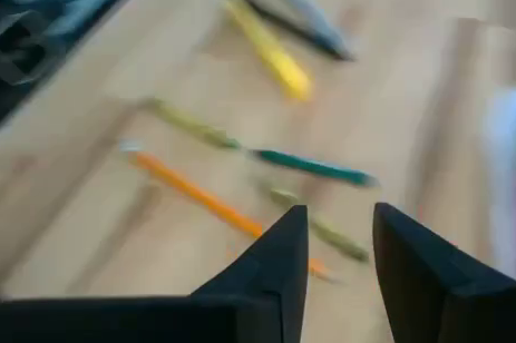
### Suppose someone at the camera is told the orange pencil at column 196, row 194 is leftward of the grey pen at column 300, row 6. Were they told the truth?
Yes.

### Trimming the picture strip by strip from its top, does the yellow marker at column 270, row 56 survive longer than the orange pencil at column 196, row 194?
No.

